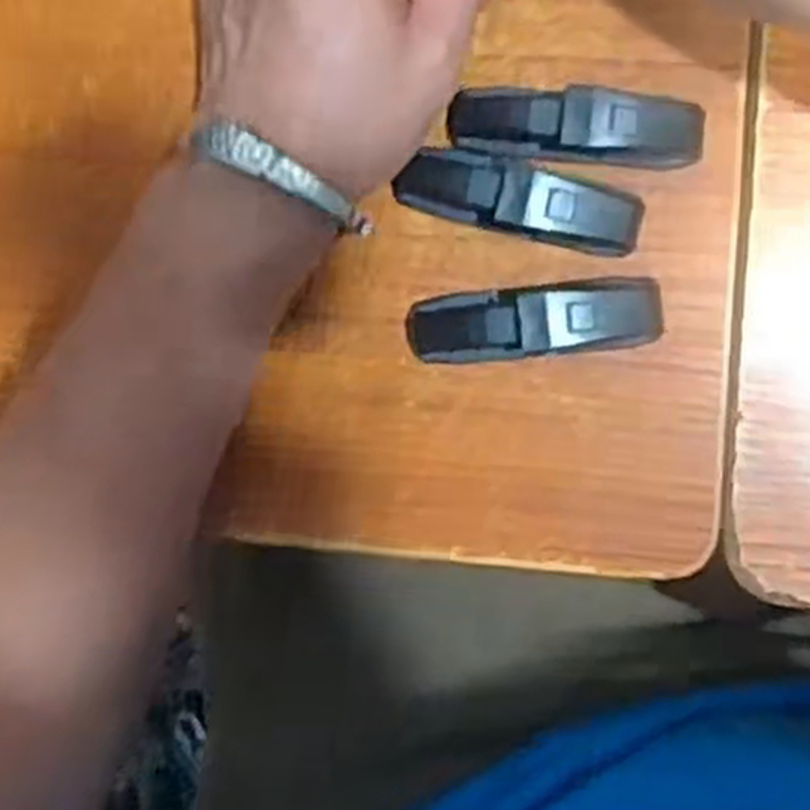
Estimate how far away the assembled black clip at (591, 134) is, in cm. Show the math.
Opposite edges: (447, 113), (704, 136)
Actual span ≈ 7.8 cm
Span in the image = sqrt((704 - 447)^2 + (136 - 113)^2) = 258 px
Focal length ≈ 1150 px
Depth = focal length * actual span / span in the image = 1150 * 7.8 / 258 = 34.8 cm
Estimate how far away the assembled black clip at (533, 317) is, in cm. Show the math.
Opposite edges: (405, 335), (663, 312)
Actual span ≈ 7.8 cm
Span in the image = sqrt((663 - 405)^2 + (335 - 312)^2) = 259 px
Depth = focal length * actual span / span in the image = 1150 * 7.8 / 259 = 34.6 cm
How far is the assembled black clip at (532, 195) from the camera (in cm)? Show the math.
Opposite edges: (400, 174), (640, 228)
Actual span ≈ 7.4 cm
Span in the image = sqrt((640 - 400)^2 + (228 - 174)^2) = 246 px
Depth = focal length * actual span / span in the image = 1150 * 7.4 / 246 = 34.6 cm
